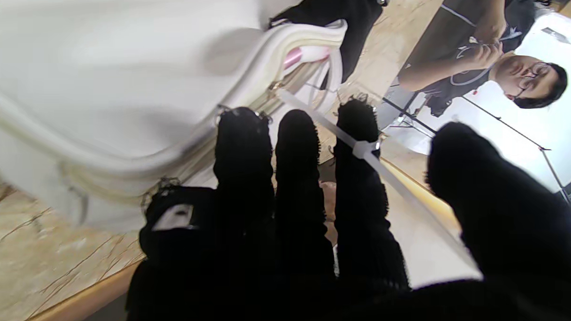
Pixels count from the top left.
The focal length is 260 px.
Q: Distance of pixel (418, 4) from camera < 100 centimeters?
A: Yes
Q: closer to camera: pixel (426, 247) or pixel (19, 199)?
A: Pixel (19, 199).
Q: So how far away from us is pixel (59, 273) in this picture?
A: Close to 33.2 centimeters.
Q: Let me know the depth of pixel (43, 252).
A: It's roughly 29.2 centimeters from the lens.
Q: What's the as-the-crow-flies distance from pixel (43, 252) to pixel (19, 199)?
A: Straight line: 9.1 centimeters.
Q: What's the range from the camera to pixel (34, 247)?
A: I'd say 28.2 centimeters.
